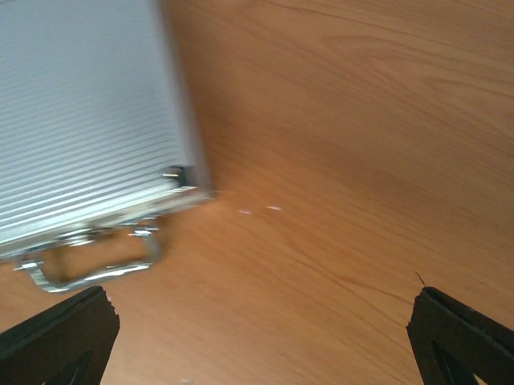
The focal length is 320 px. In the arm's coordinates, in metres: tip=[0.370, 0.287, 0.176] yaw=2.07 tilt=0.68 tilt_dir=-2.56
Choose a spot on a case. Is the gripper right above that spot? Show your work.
Case: pixel (85, 112)
Spot straight below the gripper: (274, 279)
Gap right in the image ≈ -0.137 m
Gap up in the image ≈ 0.118 m
Image right, in the arm's axes = (cos(yaw), sin(yaw)) = (cos(2.07), sin(2.07)) = (-0.479, 0.878)
Image up, in the arm's axes = (-sin(yaw), cos(yaw)) = (-0.878, -0.479)
Move = gap right · image right + gap up · image up = -0.137 · (-0.479, 0.878) + 0.118 · (-0.878, -0.479) = (-0.038, -0.177) m
Target = tip + move = (0.370, 0.287) + (-0.038, -0.177) = (0.332, 0.110) m
Length of the move = √((-0.038)² + (-0.177)²) = 0.181 m
Lined up (within 0.02 m)? 0.181 ≥ 0.02, so no
